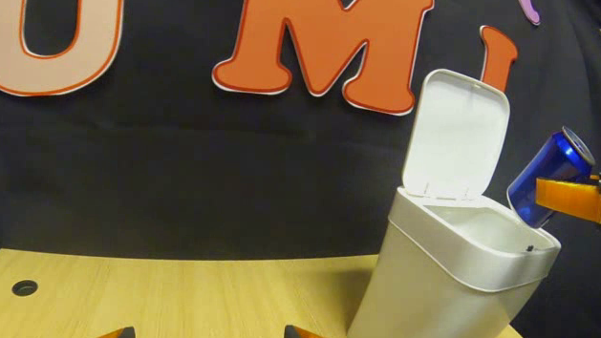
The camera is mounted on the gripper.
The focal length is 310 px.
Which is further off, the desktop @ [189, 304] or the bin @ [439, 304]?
The desktop.
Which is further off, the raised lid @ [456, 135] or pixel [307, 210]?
Pixel [307, 210].
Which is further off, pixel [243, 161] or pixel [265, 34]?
Pixel [243, 161].
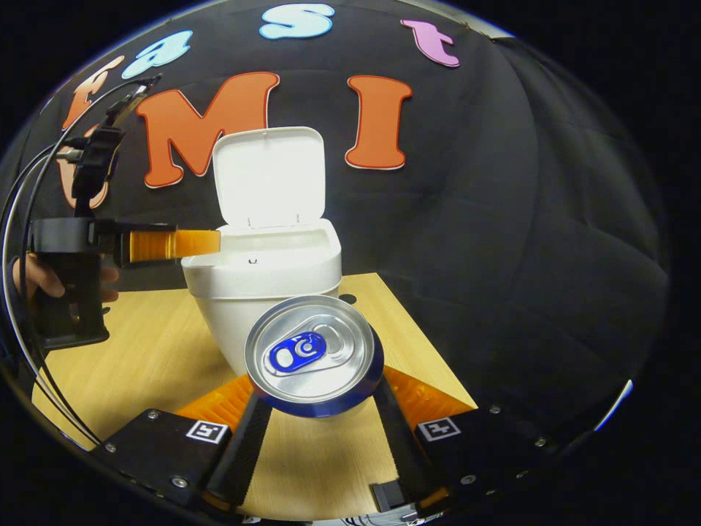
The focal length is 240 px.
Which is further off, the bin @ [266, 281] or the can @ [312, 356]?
The bin.
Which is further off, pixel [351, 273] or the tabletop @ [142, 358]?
Pixel [351, 273].
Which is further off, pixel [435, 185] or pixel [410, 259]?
Pixel [410, 259].
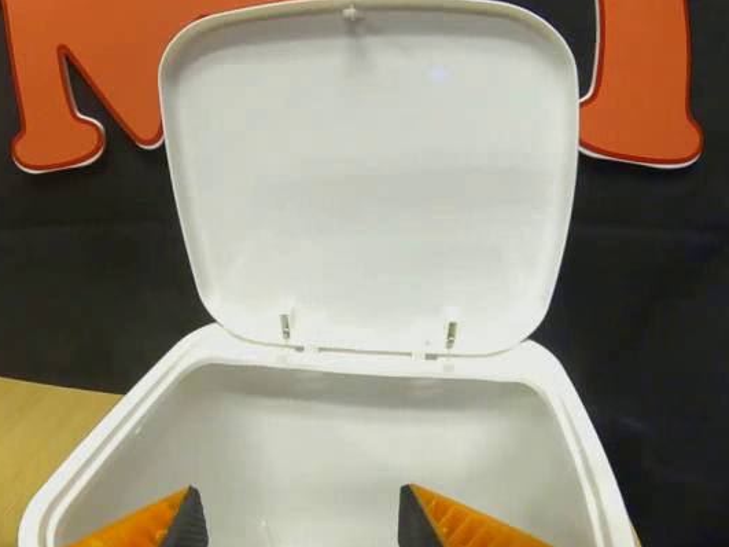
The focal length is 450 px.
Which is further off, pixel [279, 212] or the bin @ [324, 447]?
The bin @ [324, 447].
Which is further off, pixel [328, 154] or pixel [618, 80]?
Pixel [618, 80].
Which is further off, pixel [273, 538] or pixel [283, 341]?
Pixel [273, 538].
